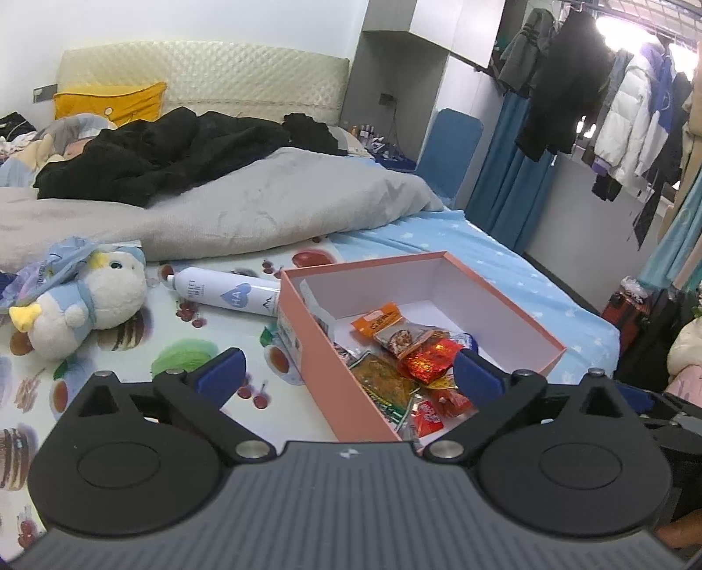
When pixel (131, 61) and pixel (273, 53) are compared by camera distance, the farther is pixel (273, 53).
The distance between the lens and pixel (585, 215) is 1.91 m.
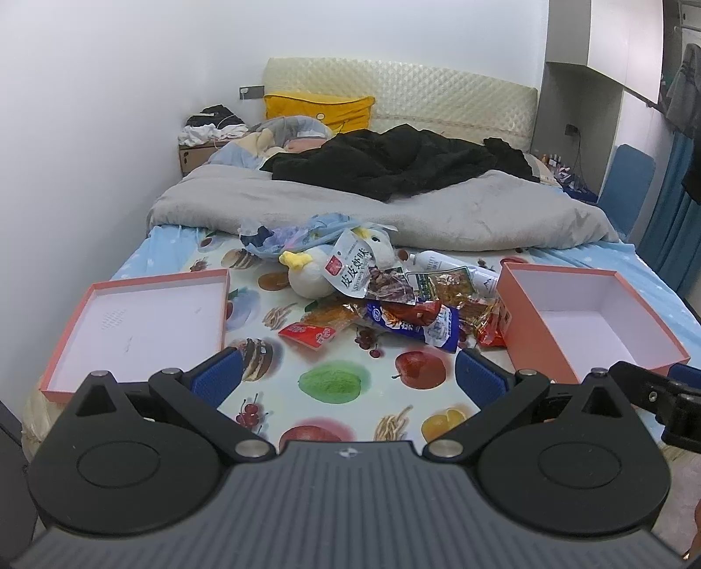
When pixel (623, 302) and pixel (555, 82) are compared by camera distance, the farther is pixel (555, 82).
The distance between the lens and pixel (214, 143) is 1.67 m.
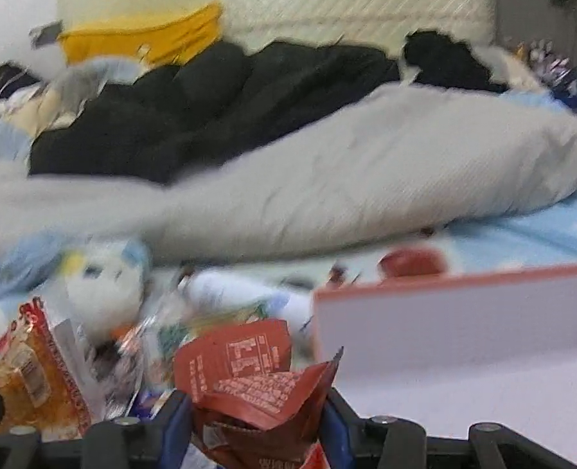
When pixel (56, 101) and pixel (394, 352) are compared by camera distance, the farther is pixel (56, 101).
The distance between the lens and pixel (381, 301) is 0.43 m.
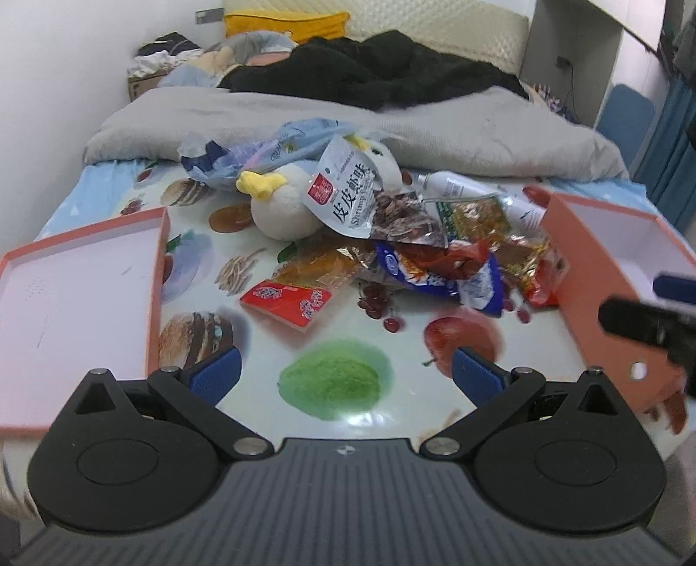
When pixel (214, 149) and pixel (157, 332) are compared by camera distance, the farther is pixel (214, 149).
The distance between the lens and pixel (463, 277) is 0.35 m.
